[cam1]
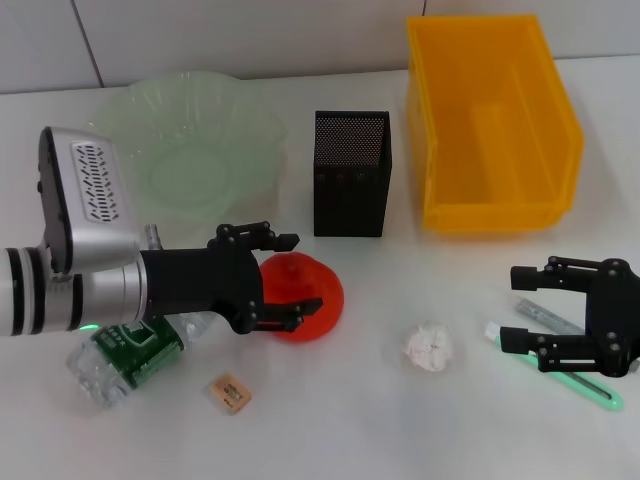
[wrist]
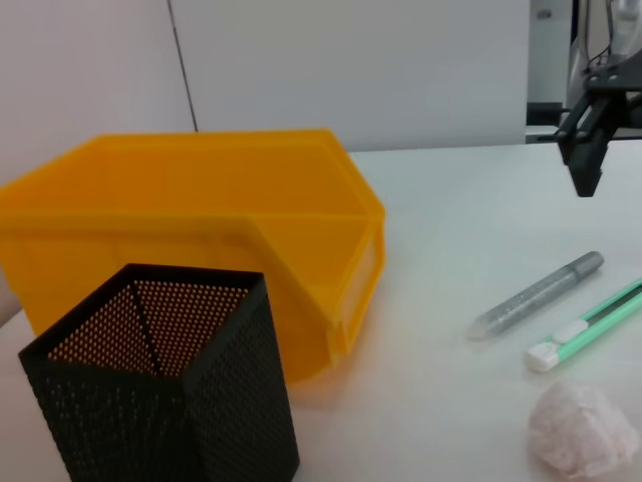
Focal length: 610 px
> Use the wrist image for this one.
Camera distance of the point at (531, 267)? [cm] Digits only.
45
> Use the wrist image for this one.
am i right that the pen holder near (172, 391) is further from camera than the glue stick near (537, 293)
no
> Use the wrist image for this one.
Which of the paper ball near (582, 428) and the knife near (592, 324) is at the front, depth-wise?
paper ball
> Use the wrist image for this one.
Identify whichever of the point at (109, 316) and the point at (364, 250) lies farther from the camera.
point at (364, 250)
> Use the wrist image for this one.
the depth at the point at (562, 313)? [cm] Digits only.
39
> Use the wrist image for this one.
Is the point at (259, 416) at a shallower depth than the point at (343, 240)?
yes
